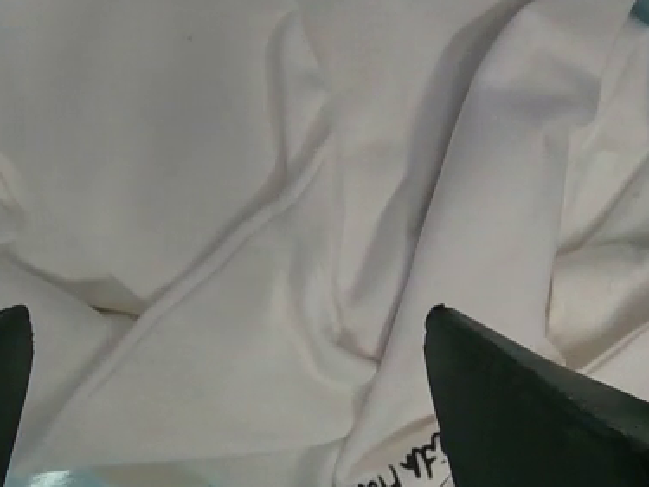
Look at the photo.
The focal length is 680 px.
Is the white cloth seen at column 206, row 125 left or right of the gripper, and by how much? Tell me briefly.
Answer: Should be 0.006 m left.
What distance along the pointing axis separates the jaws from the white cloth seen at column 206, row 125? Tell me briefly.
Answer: Roughly 0.060 m ahead of the tips.
